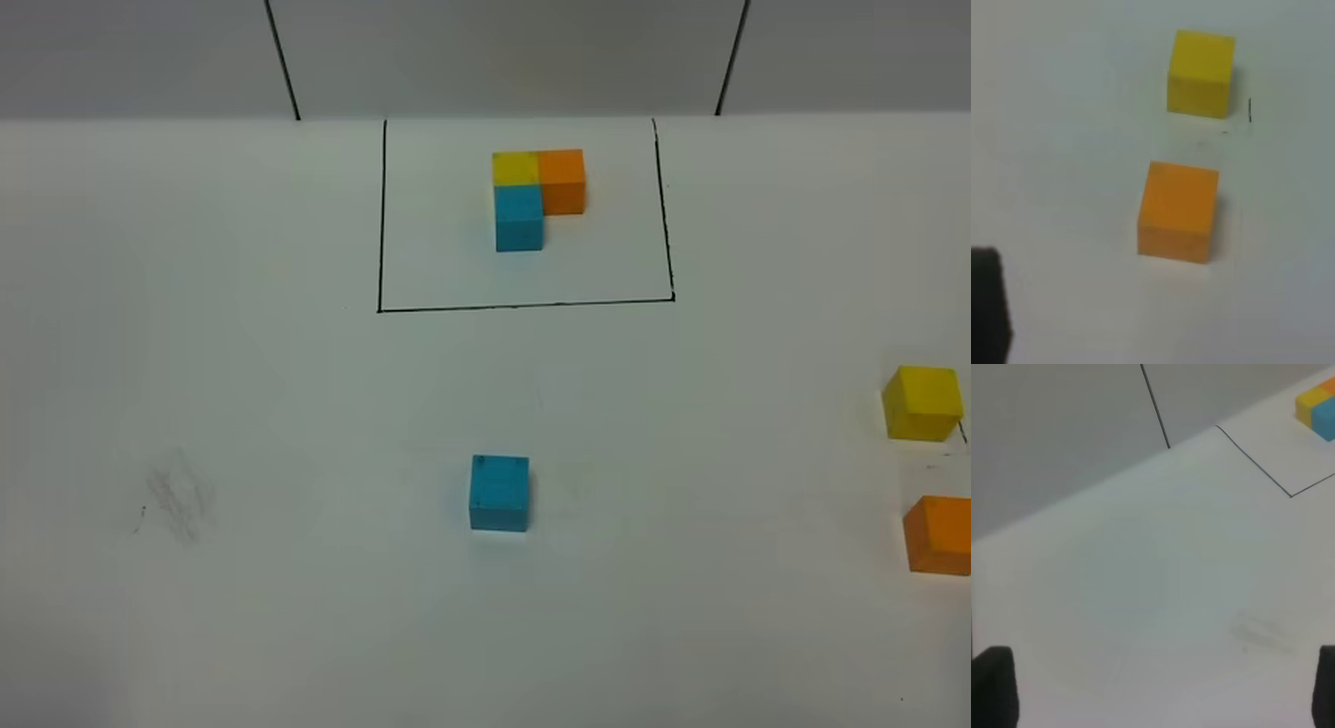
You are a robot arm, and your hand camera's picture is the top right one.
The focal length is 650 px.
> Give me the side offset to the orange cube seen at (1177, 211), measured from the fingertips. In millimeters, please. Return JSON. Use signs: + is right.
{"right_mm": -11}
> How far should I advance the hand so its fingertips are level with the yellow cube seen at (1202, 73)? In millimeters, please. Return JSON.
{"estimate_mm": 299}
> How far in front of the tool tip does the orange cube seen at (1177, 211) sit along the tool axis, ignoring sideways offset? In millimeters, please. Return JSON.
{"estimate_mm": 214}
